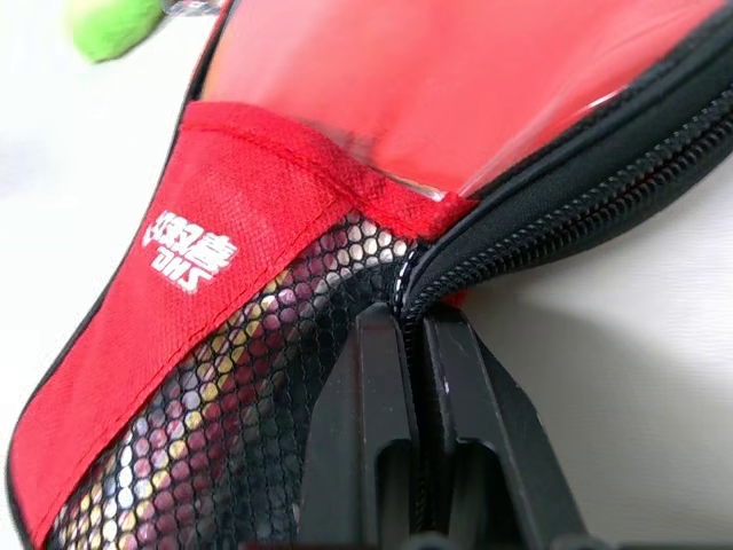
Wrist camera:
Input: How far would I have to move to get from pixel (320, 234) to pixel (104, 462) in a straight line (centimetres)? Return JSON.
Output: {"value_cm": 7.5}
Input: What distance separates pixel (412, 251) from the camera (centimetres)? Return JSON.
Output: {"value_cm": 9.2}
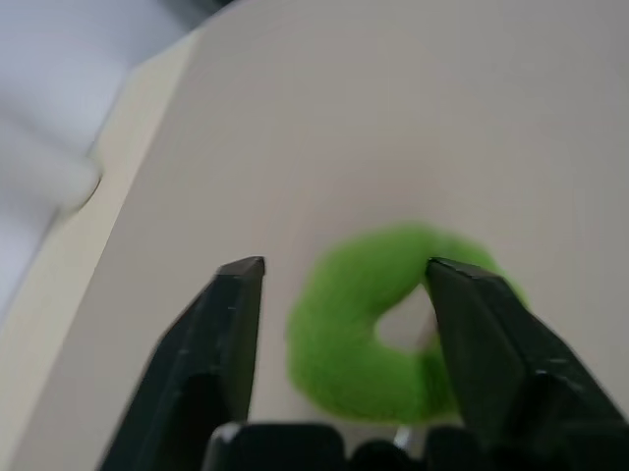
Input: How far would I have to move to get from pixel (139, 152) to pixel (437, 261) in a straight line (centimetres)? Return JSON.
Output: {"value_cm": 49.0}
Input: What distance separates pixel (361, 316) from the camera (centimetres)? Return JSON.
Output: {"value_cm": 10.4}
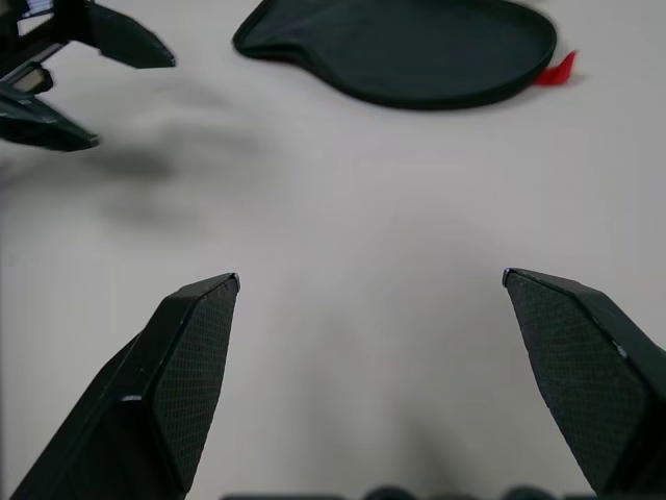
Input: How far would I have to move to get from pixel (183, 416) to pixel (460, 119) in a straight line (centimetres)? Return JSON.
Output: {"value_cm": 25.5}
Input: What distance separates pixel (573, 396) from the camera (centimetres)? Return JSON.
Output: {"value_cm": 7.5}
